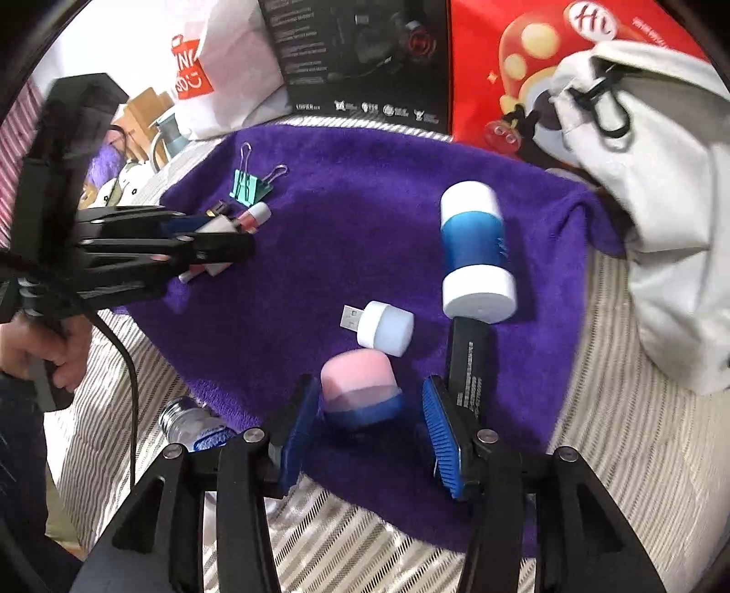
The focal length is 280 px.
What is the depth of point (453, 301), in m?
0.123
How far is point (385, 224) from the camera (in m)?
0.181
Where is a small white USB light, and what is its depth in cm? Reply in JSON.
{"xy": [383, 326], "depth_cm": 12.6}
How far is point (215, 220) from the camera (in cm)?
15.9
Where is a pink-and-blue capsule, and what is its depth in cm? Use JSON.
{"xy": [359, 391], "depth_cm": 11.7}
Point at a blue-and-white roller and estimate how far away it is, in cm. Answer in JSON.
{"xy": [475, 255], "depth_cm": 12.2}
